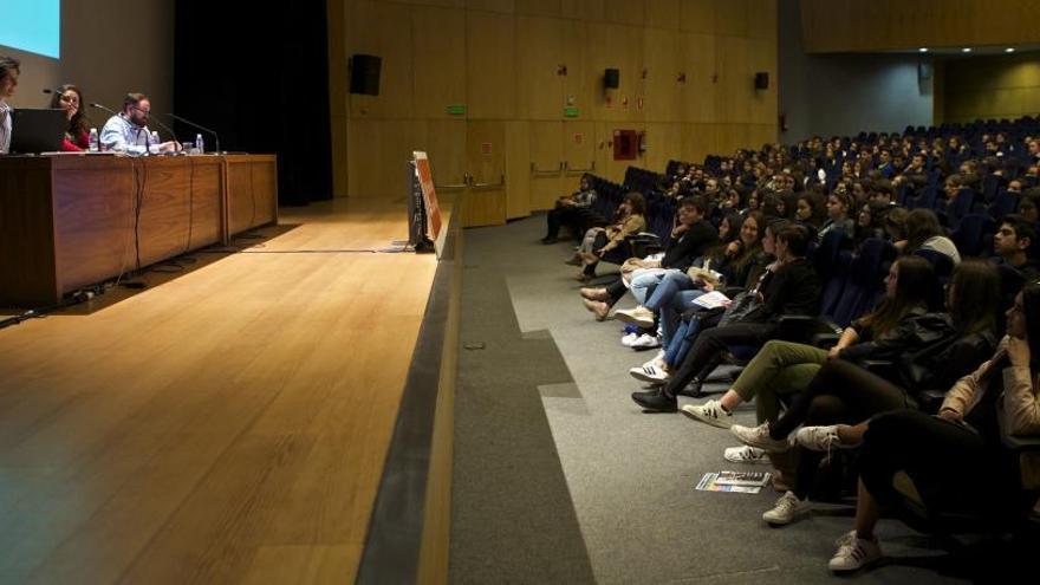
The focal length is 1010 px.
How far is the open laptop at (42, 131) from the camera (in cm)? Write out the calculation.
Opposite edges: (11, 131), (66, 131)
Real span across the line of sight: about 24.0 cm
Span in pixels = 66 - 11 = 55 px
Depth = focal length * real span / span in pixels = 1010 * 24.0 / 55 = 440.7 cm
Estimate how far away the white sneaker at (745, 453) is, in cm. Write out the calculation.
Opposite edges: (722, 455), (769, 458)
Real span across the line of sight: about 18.5 cm
Span in pixels = sqrt((769 - 722)^2 + (458 - 455)^2) = 47 px
Depth = focal length * real span / span in pixels = 1010 * 18.5 / 47 = 397.6 cm
